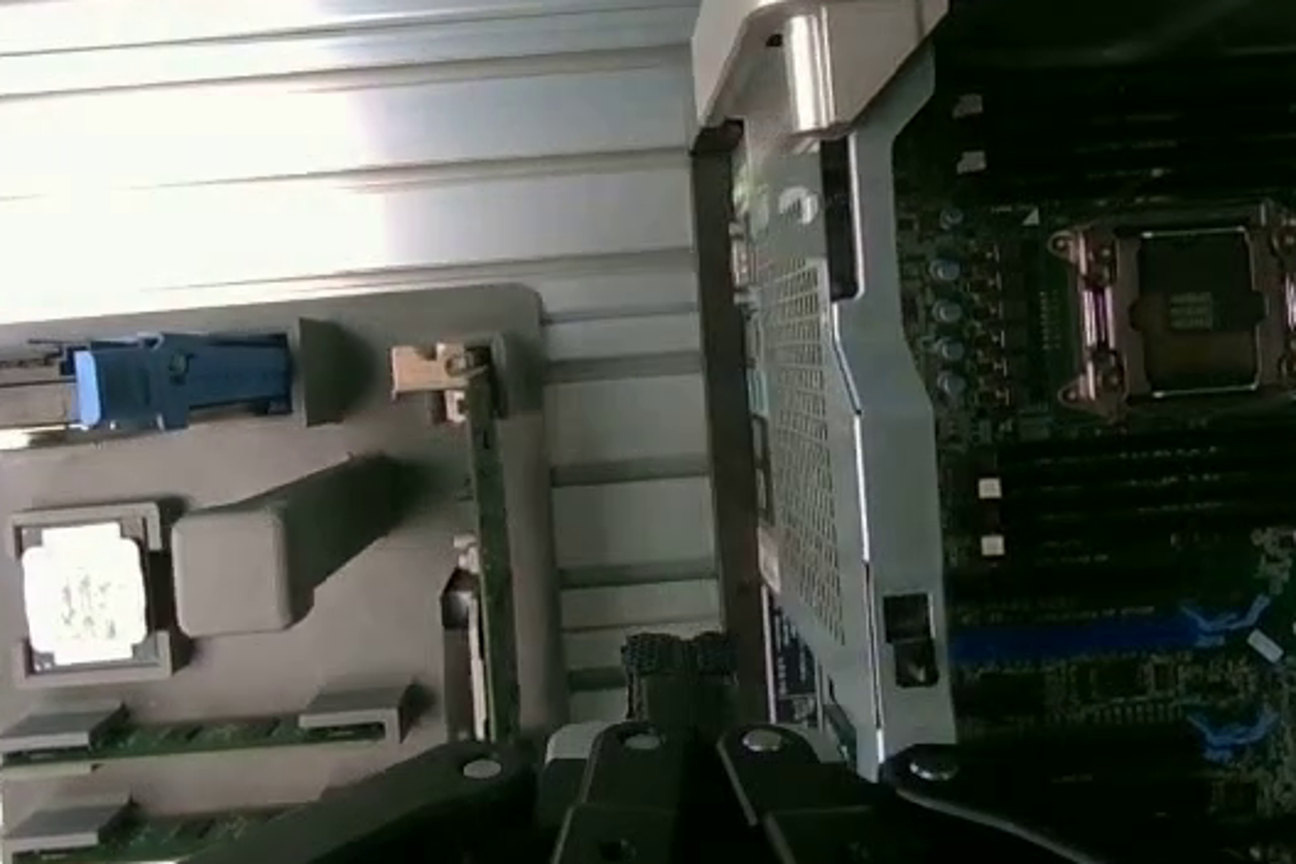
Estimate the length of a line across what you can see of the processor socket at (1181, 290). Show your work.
Physical size ≈ 6.8 cm
Edge pixels: (1174, 214), (1193, 397)
Apparent size = √((1193 - 1174)² + (397 - 214)²) = 184 px
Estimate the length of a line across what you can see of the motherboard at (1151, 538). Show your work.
Physical size ≈ 27.4 cm
Edge pixels: (1151, 69), (1151, 811)
Apparent size = 811 - 69 = 742 px
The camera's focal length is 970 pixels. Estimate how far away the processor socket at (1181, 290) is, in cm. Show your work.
Distance from the camera = focal length × physical size / apparent size = 970 × 6.8 / 184 = 35.8 cm
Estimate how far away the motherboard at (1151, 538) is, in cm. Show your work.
Distance from the camera = focal length × physical size / apparent size = 970 × 27.4 / 742 = 35.8 cm
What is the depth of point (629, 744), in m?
0.107
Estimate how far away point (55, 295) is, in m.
0.372
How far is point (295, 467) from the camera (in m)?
0.363
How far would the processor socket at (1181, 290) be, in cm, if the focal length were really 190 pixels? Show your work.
Distance from the camera = focal length × physical size / apparent size = 190 × 6.8 / 184 = 7.0 cm
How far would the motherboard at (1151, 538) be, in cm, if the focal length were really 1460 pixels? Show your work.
Distance from the camera = focal length × physical size / apparent size = 1460 × 27.4 / 742 = 53.9 cm
